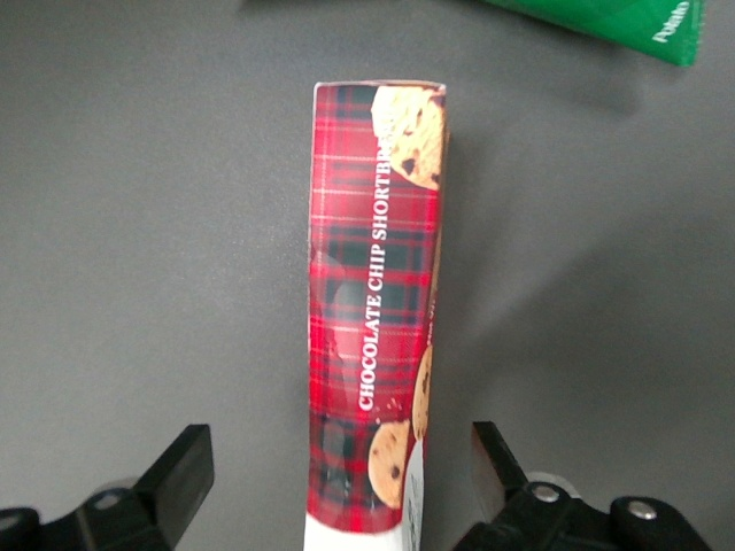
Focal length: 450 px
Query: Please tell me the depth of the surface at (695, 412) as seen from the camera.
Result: 215 millimeters
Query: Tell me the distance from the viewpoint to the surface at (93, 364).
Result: 253 millimeters
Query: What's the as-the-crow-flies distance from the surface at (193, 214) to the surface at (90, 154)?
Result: 65 millimeters
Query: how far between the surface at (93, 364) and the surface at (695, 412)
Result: 319 millimeters
